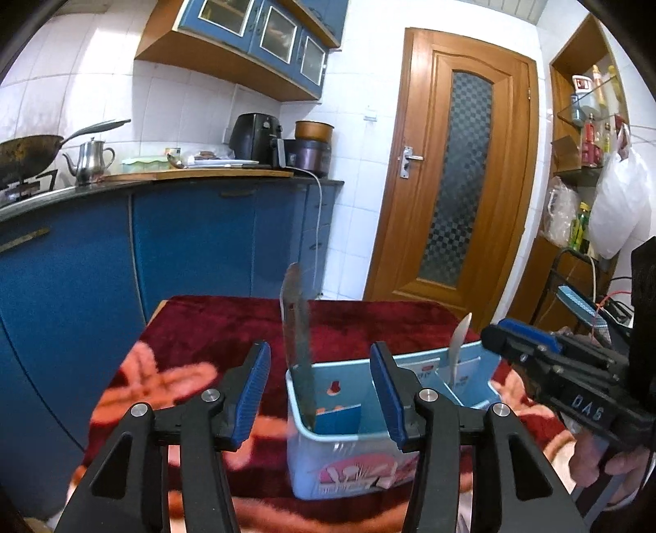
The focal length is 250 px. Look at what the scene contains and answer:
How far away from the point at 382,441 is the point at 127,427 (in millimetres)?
120

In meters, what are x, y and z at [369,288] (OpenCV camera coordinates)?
(0.291, 0.046, 1.549)

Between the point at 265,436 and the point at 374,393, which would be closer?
the point at 374,393

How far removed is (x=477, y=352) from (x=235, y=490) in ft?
0.818

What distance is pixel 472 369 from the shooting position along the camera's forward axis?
21.0cm

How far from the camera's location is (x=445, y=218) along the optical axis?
1246mm

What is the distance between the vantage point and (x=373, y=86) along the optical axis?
3.817ft

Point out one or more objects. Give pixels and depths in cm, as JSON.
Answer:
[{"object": "wooden door", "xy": [455, 185], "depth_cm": 116.2}, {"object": "knife", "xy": [299, 349], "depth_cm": 14.2}, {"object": "light blue divided utensil box", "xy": [336, 455], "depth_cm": 11.6}]

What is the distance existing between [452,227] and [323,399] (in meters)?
1.351

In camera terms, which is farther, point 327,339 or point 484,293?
point 484,293

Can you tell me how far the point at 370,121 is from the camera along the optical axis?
1.261 metres

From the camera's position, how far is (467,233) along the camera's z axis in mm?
1233

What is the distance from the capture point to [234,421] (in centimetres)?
6.6

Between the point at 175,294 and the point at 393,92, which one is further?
the point at 393,92

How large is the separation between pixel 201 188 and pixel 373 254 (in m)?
1.104

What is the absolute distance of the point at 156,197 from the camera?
1.556ft

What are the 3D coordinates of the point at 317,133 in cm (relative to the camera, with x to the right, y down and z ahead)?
(-2.5, -80.6, 121.8)

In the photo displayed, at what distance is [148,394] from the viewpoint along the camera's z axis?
203 mm
